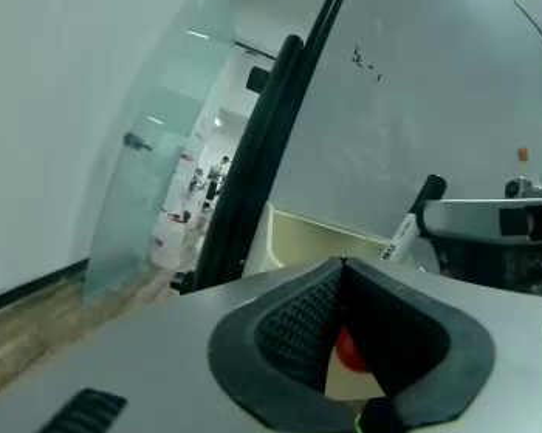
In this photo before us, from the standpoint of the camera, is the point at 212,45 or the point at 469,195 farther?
the point at 212,45

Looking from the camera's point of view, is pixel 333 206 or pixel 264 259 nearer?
pixel 264 259

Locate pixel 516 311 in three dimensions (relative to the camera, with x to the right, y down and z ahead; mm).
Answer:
(68, 35, 47)

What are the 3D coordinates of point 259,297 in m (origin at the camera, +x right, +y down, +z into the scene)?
(-0.005, 0.028, 0.085)

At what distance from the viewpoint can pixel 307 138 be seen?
0.221 metres

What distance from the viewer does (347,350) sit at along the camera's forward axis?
5.30 inches

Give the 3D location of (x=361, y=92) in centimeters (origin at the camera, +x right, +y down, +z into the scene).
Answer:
(9.7, -13.8, 22.1)

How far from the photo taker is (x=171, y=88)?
1.758 meters

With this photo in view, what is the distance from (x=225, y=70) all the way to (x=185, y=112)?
822mm

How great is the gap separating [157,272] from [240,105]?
1920 mm

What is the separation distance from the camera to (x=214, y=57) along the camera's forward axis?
2.080 meters

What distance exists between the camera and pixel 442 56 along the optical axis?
22.8cm

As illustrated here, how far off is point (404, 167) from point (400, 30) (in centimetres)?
20.2

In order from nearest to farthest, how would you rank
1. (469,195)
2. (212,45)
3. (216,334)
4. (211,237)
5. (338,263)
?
(216,334)
(338,263)
(211,237)
(469,195)
(212,45)

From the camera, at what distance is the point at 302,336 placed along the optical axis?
0.298 feet

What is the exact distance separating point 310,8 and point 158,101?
7.144 feet

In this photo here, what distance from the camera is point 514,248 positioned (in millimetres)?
114

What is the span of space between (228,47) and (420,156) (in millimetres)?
2715

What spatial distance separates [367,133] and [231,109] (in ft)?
8.605

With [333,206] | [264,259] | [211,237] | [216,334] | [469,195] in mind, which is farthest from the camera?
[469,195]

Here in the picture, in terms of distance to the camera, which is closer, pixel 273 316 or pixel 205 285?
pixel 273 316

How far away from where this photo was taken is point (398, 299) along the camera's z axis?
7.3cm

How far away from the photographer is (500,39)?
242mm
